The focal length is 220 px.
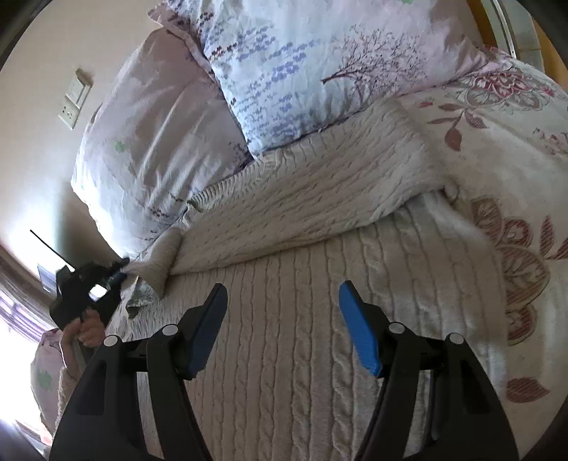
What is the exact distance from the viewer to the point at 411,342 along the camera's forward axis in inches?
2.41

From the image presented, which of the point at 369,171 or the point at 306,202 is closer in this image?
the point at 369,171

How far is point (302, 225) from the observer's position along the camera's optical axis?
19.2 centimetres

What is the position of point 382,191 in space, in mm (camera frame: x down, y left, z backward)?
(-30, -76, -155)

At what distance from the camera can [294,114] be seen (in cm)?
25.8

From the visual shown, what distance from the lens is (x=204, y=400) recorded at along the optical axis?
0.454ft

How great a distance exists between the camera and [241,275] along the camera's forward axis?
20.6 cm

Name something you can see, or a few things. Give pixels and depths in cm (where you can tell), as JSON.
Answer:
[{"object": "bed", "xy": [515, 170]}, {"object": "cream sweater", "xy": [302, 301], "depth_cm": 15.0}]

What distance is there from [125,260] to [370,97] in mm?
465

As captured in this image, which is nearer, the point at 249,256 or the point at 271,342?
the point at 271,342

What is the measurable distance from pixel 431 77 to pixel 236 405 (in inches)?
15.56

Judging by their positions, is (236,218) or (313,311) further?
(236,218)

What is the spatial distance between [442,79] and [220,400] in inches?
16.65

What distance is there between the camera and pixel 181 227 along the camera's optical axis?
15.15 inches

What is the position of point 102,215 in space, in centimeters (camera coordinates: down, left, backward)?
(-3.7, 44.6, -40.0)

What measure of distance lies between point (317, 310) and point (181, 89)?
0.371 meters

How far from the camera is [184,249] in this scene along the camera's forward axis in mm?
312

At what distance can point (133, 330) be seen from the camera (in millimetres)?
296
